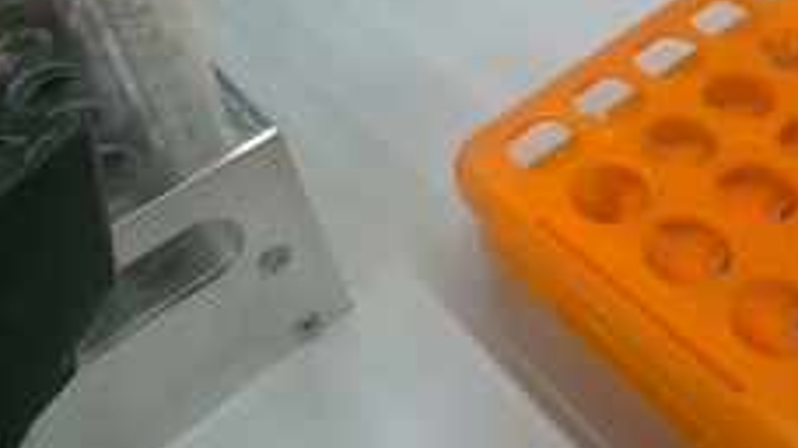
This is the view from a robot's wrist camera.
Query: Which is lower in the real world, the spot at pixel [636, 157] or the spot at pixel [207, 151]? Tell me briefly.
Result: The spot at pixel [636, 157] is lower.
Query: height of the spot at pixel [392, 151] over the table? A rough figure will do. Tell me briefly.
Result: It's 0mm up.
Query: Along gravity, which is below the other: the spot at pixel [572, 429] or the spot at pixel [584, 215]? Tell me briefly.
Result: It's the spot at pixel [572, 429].
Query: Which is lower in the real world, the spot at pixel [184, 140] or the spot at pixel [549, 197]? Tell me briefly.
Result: It's the spot at pixel [549, 197].
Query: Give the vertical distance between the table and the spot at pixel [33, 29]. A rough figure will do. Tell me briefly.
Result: Its height is 73mm.
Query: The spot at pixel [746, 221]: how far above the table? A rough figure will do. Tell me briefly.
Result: It's 49mm up.
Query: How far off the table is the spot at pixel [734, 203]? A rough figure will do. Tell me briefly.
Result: It's 46mm up.
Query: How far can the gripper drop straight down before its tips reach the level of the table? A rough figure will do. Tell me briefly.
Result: The drop is 102mm.
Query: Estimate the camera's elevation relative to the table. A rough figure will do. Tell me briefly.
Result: The camera is at 186mm.
